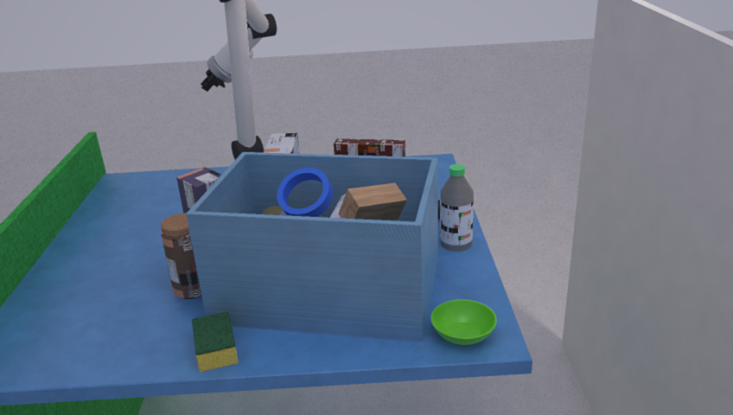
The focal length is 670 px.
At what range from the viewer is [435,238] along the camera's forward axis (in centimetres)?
124.9

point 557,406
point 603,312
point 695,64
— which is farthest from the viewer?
point 557,406

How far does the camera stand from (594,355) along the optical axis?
183.0cm

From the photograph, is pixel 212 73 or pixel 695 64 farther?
pixel 212 73

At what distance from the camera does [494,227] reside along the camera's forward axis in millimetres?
2836

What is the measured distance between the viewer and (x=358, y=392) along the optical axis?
6.517ft

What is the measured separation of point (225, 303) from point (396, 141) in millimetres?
689

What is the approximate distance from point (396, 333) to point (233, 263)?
29.2 cm

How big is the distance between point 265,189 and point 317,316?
1.040ft

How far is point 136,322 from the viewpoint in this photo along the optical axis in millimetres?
1190

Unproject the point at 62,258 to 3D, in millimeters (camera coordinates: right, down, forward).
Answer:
(-641, 107, 1409)

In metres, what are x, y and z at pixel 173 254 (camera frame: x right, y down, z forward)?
(-0.347, 0.085, 1.199)

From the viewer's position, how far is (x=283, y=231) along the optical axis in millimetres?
1055

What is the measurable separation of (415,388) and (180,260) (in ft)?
3.360

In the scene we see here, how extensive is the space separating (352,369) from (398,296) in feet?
0.442

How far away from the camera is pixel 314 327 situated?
3.714 feet

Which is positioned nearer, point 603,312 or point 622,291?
point 622,291

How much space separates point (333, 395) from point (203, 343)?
3.256 feet

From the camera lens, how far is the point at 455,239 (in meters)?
1.340

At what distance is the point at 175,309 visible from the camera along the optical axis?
4.010 feet

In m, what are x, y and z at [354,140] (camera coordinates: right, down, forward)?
(-0.029, -0.169, 1.681)

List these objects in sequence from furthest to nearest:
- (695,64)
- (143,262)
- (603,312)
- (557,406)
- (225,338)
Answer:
(557,406) → (603,312) → (143,262) → (695,64) → (225,338)

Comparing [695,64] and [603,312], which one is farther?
[603,312]
